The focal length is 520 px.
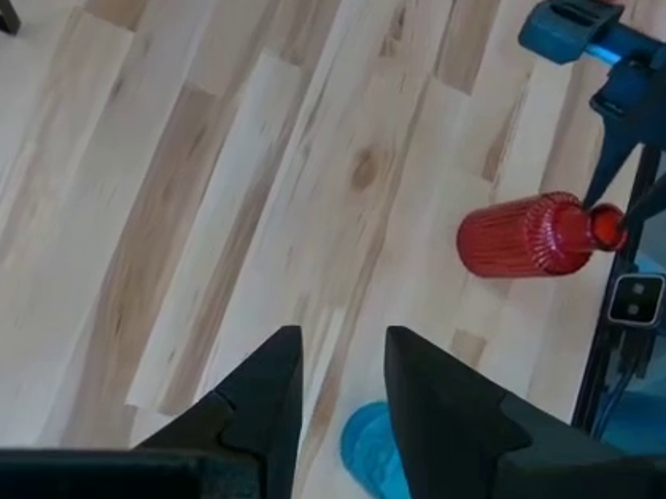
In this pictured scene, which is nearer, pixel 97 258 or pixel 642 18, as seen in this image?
pixel 97 258

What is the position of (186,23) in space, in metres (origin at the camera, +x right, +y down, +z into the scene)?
(-0.109, -0.168, 0.379)

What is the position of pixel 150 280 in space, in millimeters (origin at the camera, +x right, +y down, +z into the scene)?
(-130, 22, 358)

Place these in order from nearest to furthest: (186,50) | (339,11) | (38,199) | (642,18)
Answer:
(38,199) < (186,50) < (339,11) < (642,18)

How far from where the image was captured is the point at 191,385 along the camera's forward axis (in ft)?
1.185

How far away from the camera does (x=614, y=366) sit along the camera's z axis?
1.514 ft

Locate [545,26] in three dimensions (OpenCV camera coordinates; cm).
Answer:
(10.3, -10.9, 25.7)

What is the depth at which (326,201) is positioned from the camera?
40.2 centimetres

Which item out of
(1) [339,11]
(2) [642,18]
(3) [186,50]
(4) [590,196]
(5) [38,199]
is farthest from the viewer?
(2) [642,18]

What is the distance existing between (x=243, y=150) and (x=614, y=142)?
24.0 centimetres

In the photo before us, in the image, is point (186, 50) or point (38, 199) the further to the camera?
point (186, 50)

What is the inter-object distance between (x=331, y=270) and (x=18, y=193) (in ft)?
0.746

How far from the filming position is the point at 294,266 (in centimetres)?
39.1

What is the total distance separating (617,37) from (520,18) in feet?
0.764

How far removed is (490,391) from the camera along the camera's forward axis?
3.03 inches

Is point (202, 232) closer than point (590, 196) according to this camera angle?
No

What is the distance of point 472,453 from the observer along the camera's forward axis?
67 mm

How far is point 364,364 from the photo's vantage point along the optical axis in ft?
1.319

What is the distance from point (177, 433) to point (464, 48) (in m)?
0.454

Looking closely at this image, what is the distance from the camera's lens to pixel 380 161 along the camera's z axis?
419 millimetres

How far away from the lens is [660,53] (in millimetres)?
247

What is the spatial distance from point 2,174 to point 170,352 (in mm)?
166

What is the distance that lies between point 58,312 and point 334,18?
1.002 feet
